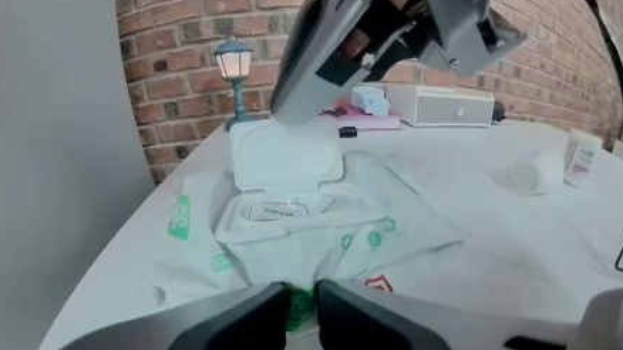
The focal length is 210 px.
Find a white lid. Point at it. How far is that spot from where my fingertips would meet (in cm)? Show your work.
Where the fingertips would meet: pixel (315, 279), depth ~ 11.0 cm
White lid: pixel (275, 157), depth ~ 15.6 cm
Ahead = object depth - fingertip depth = 15.6 - 11.0 = 4.6 cm
Right of the fingertips ~ -2.7 cm
Down from the fingertips ~ -7.1 cm
Straight-line distance = sqrt(ahead**2 + right**2 + down**2) = sqrt(4.6**2 + (-2.7)**2 + (-7.1)**2) = 8.9 cm
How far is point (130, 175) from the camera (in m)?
0.40
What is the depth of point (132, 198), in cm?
40.5
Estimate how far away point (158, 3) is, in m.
0.36
